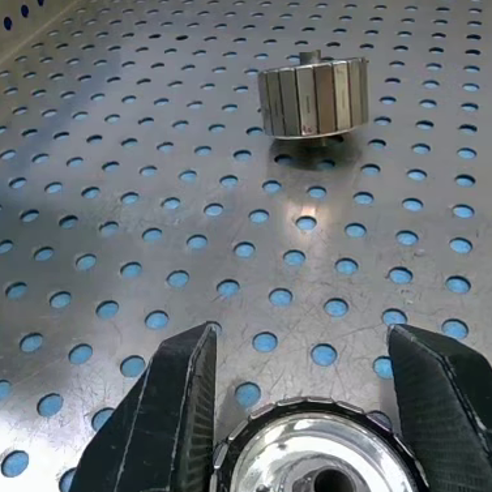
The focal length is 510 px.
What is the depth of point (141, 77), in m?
0.228
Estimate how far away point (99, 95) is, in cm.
22.2
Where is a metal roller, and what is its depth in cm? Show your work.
Position in the image: (313, 99)
Opposite edges: (260, 98), (367, 90)
Apparent size = sqrt((367 - 260)**2 + (98 - 90)**2) = 107 px
Real size ~ 3.5 cm
Distance from the camera = focal length * real size / apparent size = 510 * 3.5 / 107 = 16.7 cm
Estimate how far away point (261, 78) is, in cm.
16.5
